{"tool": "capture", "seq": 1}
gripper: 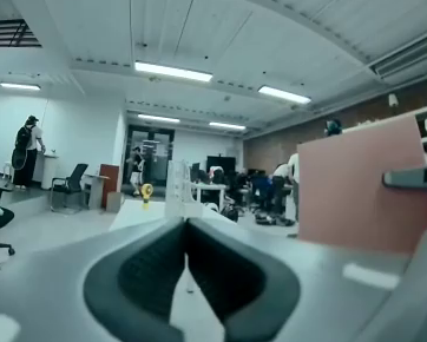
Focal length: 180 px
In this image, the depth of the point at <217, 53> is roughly 2.47 m.
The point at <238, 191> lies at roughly 5.01 m from the camera.
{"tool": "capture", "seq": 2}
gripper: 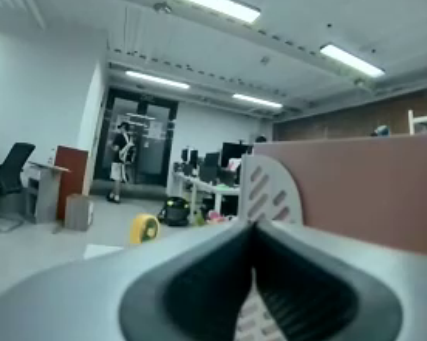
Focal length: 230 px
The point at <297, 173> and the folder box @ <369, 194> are 0.09 m apart.
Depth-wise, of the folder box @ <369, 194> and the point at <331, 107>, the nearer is the folder box @ <369, 194>.
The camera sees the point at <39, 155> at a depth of 3.15 m.
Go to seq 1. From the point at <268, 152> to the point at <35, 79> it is 7.12 m.
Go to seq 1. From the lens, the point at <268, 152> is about 5.72 m away.
